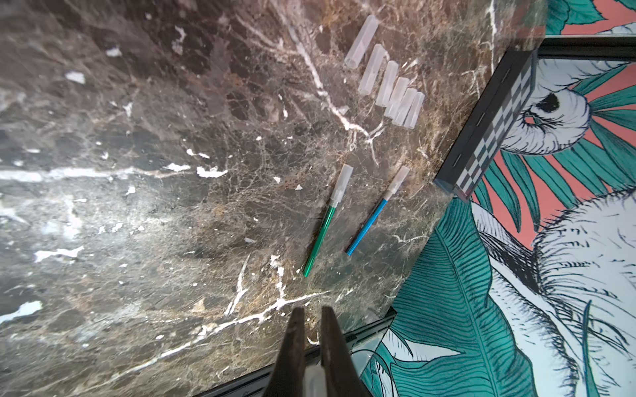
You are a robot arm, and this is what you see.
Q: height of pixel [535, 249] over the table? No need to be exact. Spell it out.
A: one hundred sixty-nine millimetres
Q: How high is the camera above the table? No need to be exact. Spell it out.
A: one hundred sixty-three millimetres
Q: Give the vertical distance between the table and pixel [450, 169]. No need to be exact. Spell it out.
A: nineteen millimetres
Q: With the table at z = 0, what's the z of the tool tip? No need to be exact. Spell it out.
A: one hundred nineteen millimetres
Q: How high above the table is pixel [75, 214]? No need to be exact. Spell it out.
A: zero millimetres
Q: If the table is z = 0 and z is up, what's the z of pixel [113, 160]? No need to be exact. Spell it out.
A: zero millimetres
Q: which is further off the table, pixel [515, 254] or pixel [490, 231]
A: pixel [515, 254]
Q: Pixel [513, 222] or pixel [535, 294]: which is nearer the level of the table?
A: pixel [513, 222]
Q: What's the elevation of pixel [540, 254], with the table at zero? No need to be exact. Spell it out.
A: one hundred eighty millimetres
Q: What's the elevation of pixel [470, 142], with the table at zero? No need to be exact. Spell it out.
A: twenty-five millimetres
